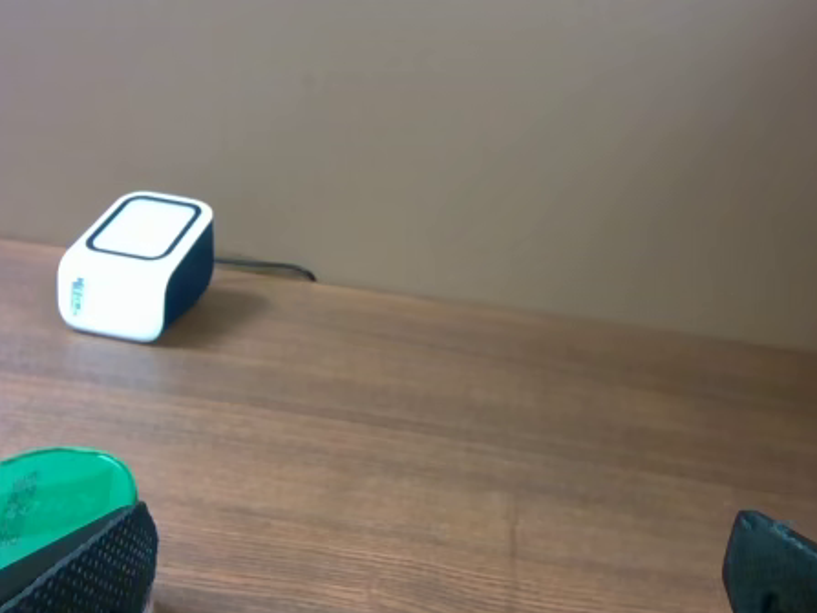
Question: Say whether the arm needs to shift left or right to align with the green-lidded jar seen at x=50, y=489. Answer in JSON.
Answer: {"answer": "left"}

Question: how far is the green-lidded jar seen at x=50, y=489 in front of gripper along the direction its pointing
Report lengths in m. Answer in JSON.
Answer: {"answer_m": 0.102}

